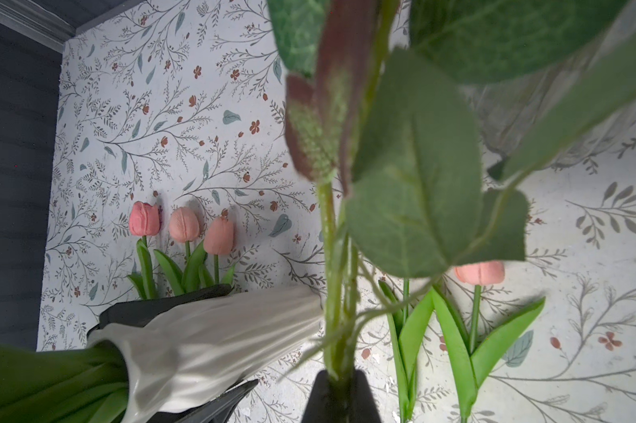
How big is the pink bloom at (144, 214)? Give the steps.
Actual span ≈ 4.2 cm
Edge pixels: (144, 203), (144, 235)
Apparent span = 235 - 203 = 32 px
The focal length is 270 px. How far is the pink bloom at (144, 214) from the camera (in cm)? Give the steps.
Distance from the camera = focal length × actual span / apparent span = 270 × 4.2 / 32 = 35.4 cm
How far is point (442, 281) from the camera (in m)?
0.245
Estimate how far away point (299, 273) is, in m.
0.304
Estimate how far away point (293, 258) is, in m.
0.309
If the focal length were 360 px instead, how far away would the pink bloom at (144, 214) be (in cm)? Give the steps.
Distance from the camera = focal length × actual span / apparent span = 360 × 4.2 / 32 = 47.2 cm
